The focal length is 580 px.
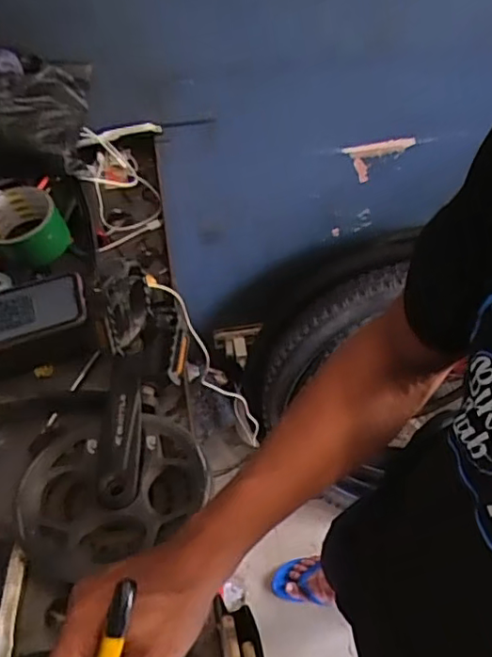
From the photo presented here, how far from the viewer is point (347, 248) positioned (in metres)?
1.223

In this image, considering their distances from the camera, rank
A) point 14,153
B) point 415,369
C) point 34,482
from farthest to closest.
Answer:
point 14,153 > point 34,482 > point 415,369

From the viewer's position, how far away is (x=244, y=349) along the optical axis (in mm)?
1391

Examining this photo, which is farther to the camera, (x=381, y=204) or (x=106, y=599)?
(x=381, y=204)

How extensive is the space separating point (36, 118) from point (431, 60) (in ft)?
2.021

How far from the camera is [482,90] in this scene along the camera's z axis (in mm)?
1031

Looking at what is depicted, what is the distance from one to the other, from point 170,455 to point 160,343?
0.143 meters

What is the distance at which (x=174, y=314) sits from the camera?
0.697 meters

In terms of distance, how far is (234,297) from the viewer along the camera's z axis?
1.266 metres

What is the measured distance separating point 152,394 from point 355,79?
1.991 feet

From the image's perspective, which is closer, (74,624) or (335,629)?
(74,624)

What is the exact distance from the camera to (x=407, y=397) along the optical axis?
457 millimetres

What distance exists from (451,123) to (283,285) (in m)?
0.453

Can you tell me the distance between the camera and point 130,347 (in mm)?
663

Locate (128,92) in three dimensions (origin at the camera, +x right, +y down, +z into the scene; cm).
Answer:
(-17.5, -35.9, 95.3)

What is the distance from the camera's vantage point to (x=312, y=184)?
1.079 meters

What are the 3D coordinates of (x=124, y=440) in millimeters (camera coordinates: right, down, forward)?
(-119, 112, 595)

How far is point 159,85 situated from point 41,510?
64.7 cm

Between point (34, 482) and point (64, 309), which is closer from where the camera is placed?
point (34, 482)

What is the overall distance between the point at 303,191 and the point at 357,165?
0.109 m

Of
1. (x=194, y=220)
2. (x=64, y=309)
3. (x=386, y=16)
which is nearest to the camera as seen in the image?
(x=64, y=309)

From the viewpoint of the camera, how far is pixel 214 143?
3.195 feet

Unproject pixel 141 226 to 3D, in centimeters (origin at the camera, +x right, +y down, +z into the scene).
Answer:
(-13.9, -13.7, 83.3)
